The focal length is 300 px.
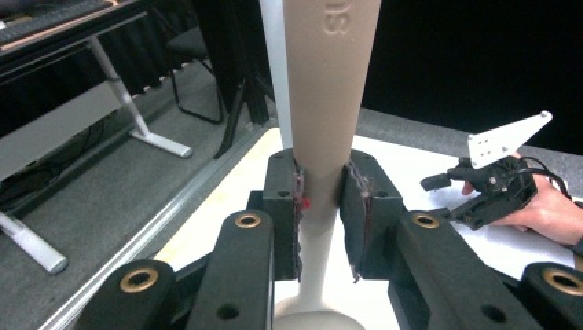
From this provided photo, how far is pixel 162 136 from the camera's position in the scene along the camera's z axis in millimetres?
1728

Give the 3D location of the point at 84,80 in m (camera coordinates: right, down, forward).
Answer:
(-1.222, -0.501, 1.746)

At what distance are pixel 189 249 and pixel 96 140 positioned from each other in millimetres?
1685

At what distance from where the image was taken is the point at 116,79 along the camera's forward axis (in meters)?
1.444

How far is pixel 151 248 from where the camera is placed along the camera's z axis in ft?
3.870

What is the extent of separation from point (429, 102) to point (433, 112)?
5.3 centimetres

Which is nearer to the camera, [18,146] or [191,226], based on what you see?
[191,226]

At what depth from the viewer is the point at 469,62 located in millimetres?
1127

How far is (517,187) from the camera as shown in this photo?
0.343 meters

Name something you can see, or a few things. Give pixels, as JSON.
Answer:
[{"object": "spatula", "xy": [321, 138]}]

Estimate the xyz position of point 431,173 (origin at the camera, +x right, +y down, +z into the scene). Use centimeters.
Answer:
(24.1, 1.5, 51.4)

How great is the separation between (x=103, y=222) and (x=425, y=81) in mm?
1530

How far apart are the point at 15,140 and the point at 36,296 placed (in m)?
0.634

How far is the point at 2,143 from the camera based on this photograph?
1195mm

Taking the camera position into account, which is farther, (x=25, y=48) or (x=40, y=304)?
(x=40, y=304)

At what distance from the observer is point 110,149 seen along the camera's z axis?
170.5 centimetres

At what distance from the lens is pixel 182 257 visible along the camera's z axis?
0.458 metres

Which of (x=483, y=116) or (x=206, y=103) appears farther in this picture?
(x=206, y=103)
